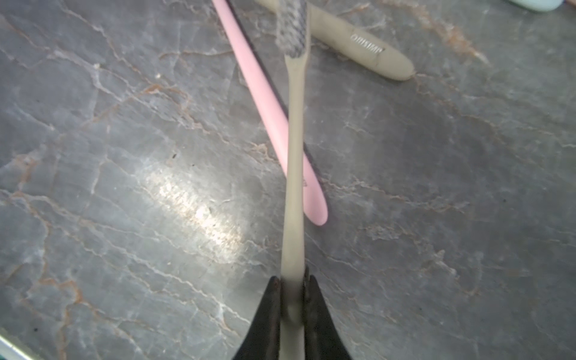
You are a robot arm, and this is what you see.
Tell me the distance from the viewpoint to point (431, 17).
a. 8.0 in
b. 4.7 in
Answer: b. 4.7 in
Between point (95, 118) and point (248, 121), how far is it?
a. 3.4 in
b. 2.1 in
Answer: a. 3.4 in
Next, the distance between point (328, 16) and point (229, 162).
a. 3.7 in
b. 6.3 in
c. 10.7 in
Answer: a. 3.7 in
How much is the distance from point (431, 17) to point (379, 265)?
a. 3.4 in
b. 5.6 in
Answer: b. 5.6 in
